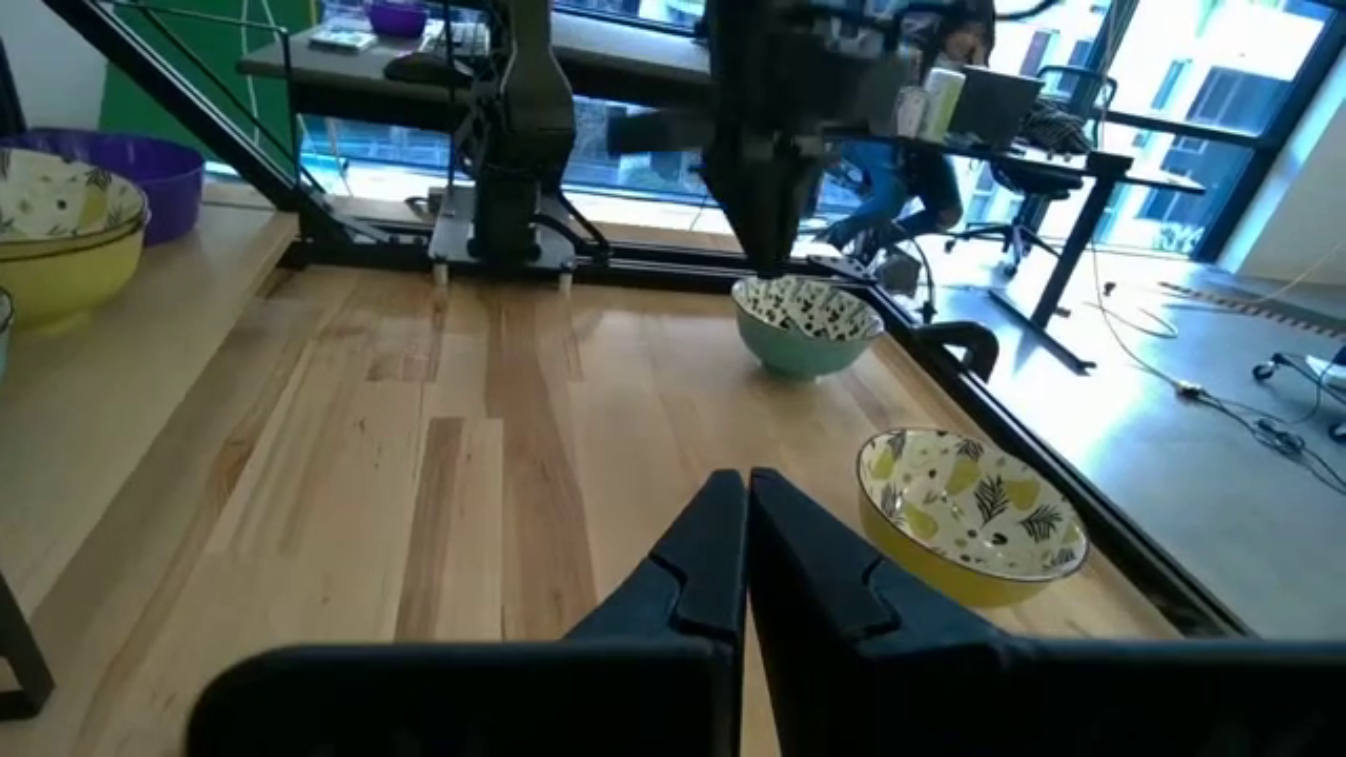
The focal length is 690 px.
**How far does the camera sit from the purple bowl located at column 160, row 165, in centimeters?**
47.5 centimeters

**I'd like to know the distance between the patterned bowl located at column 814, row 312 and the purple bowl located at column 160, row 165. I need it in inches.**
19.7 inches

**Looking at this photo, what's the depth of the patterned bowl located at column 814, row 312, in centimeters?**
58.6 centimeters

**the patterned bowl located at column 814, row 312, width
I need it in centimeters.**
10.1 centimeters

